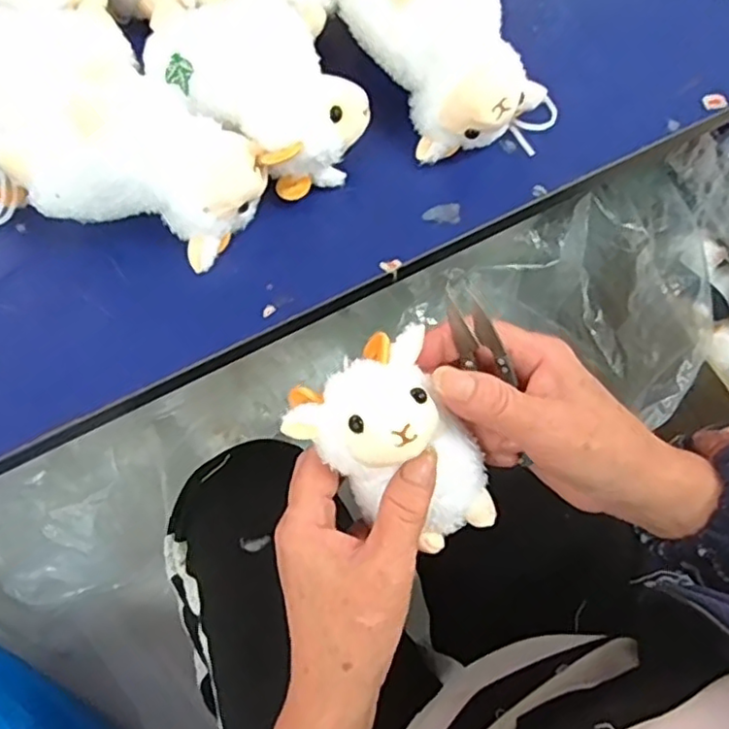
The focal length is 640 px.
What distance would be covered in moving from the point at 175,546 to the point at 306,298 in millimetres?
237

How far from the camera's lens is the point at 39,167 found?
0.299 meters

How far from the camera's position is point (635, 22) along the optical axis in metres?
0.407

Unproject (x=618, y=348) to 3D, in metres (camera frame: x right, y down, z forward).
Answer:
(0.263, -0.015, 0.675)

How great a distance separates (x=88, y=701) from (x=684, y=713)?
2.388 ft

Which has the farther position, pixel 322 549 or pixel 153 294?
pixel 153 294

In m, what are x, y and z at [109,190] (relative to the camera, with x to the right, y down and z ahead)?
(-0.122, -0.083, 0.306)

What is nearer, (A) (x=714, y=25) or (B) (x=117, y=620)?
(A) (x=714, y=25)

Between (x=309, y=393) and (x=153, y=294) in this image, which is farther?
(x=153, y=294)

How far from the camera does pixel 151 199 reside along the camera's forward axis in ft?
1.027

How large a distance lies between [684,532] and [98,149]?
0.323m

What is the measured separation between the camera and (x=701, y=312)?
0.632 m

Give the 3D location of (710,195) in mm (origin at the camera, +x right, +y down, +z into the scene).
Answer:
(340, -166, 653)

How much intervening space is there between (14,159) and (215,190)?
9.4 centimetres

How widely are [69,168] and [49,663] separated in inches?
27.25

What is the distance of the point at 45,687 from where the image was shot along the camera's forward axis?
0.670 metres

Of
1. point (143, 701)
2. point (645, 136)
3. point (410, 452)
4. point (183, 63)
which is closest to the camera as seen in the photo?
point (410, 452)

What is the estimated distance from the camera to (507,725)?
1.060ft

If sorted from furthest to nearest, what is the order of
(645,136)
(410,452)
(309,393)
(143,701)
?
(143,701) → (645,136) → (309,393) → (410,452)

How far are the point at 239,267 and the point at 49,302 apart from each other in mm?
103

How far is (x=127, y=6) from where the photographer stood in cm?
37.7

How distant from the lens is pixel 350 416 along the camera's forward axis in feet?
0.876

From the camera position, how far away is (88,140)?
284 mm
